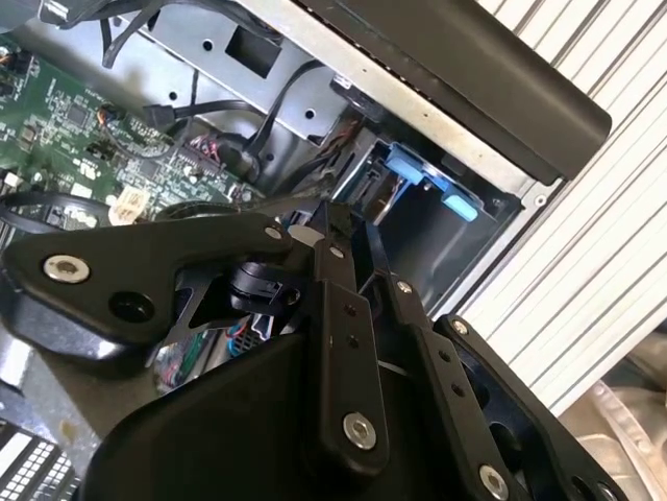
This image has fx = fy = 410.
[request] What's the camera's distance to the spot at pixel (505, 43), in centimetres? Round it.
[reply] That's 15 centimetres.
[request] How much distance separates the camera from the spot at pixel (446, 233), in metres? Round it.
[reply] Roughly 0.23 metres.
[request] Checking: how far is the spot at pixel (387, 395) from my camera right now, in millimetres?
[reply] 83 millimetres or so.
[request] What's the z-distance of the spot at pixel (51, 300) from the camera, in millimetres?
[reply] I'd estimate 61 millimetres.
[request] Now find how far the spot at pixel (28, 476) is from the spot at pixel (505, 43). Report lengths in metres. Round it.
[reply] The distance is about 0.44 metres.
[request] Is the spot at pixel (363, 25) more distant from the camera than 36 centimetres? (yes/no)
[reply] No.
